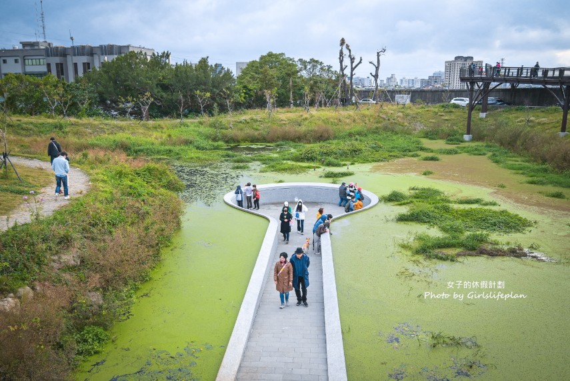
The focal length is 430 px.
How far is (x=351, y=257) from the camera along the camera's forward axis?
1181 cm

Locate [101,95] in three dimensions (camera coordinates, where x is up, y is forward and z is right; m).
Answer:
(9.09, 41.44, -17.55)

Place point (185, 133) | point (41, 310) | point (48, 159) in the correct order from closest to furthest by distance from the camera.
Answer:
point (41, 310) → point (48, 159) → point (185, 133)

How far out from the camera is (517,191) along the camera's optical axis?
60.1 feet

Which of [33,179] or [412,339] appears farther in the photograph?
[33,179]

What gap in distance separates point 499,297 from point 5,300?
9.78m

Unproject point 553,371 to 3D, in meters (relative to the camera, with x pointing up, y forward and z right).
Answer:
(-2.94, 7.04, 4.35)

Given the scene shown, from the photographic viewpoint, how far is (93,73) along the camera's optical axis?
42469mm

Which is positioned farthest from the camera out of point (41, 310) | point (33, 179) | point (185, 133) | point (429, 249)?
point (185, 133)

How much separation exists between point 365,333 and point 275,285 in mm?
3077

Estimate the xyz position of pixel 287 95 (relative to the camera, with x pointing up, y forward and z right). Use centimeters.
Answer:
(1188, 5450, 33)

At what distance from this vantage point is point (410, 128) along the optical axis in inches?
1538

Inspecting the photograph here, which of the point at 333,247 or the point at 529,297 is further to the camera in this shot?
the point at 333,247

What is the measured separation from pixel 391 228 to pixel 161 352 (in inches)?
339

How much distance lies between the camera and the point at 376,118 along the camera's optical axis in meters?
41.6

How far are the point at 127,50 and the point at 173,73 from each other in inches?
903

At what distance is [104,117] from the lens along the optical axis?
127 ft

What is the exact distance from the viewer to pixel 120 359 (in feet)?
24.5

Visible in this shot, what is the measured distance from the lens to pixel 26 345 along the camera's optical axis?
21.2 feet

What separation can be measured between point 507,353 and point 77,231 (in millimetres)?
9443

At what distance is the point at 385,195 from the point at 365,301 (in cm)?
897

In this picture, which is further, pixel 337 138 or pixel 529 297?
pixel 337 138

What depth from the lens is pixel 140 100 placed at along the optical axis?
40.6 metres
